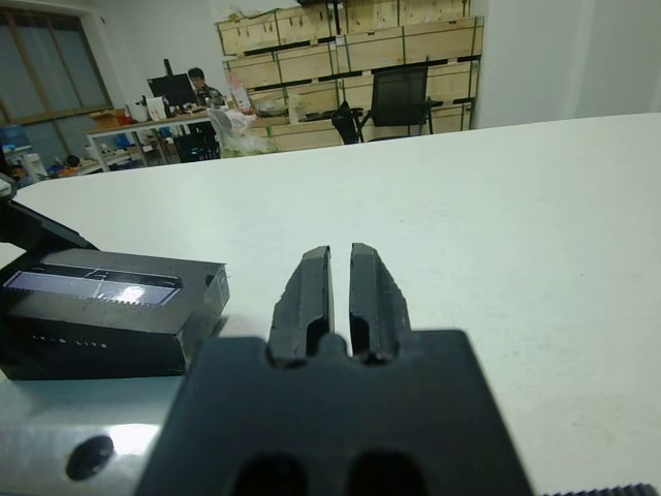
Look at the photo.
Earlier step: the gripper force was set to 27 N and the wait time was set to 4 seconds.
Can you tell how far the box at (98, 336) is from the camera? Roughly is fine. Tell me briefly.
Somewhere near 14 centimeters.
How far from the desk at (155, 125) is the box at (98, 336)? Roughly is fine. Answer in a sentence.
My estimate is 354 centimeters.
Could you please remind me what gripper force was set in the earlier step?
The gripper force was set to 27 N.
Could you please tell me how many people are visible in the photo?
There is one person visible, in the background.
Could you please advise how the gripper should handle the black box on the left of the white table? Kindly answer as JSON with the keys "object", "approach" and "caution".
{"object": "black box", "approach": "open the jaws, line them up with opposite sides of the box and close gently", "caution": "avoid squeezing hard enough to crush the box"}
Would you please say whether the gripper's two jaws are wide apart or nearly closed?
The gripper's two jaws are nearly closed, with only a narrow gap between them.
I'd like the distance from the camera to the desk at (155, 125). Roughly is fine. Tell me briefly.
Roughly 294 centimeters from the viewpoint.
